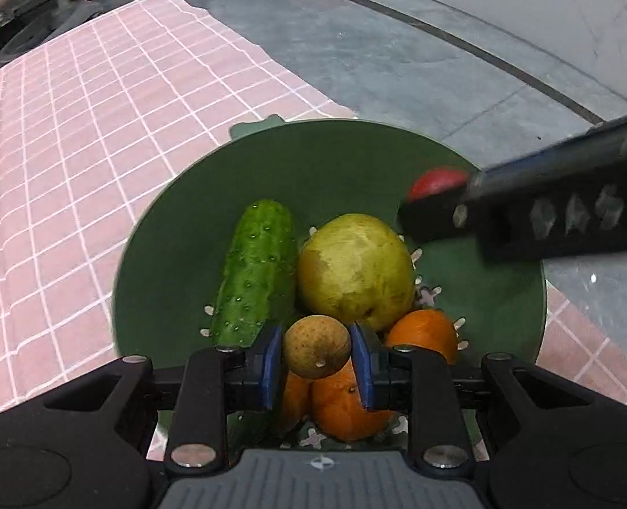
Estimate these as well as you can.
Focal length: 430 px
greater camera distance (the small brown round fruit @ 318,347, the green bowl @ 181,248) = the green bowl
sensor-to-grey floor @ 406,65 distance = 111.5 centimeters
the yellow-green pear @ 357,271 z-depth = 20.3 centimeters
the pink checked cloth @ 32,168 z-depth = 37.3 centimeters
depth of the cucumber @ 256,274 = 19.2 centimeters
